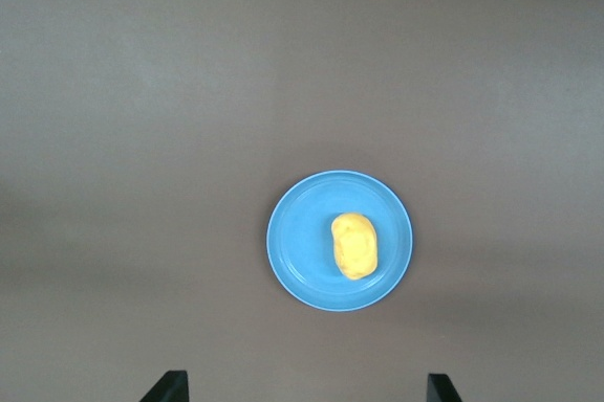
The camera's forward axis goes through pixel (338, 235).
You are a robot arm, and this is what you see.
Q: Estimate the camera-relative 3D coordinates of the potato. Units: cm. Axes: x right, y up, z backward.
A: (2.2, -0.4, -53.5)
